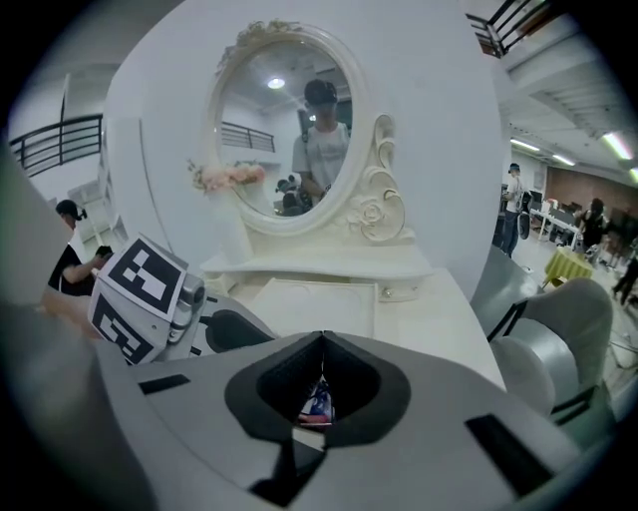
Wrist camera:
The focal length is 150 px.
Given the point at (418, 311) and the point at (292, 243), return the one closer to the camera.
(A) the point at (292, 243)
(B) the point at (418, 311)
B

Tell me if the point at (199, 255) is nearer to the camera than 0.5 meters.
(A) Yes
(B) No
B

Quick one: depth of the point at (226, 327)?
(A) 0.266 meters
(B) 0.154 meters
B

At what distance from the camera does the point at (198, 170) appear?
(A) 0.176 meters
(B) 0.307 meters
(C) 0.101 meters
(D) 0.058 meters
B

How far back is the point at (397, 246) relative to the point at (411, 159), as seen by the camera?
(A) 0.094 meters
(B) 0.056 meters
A

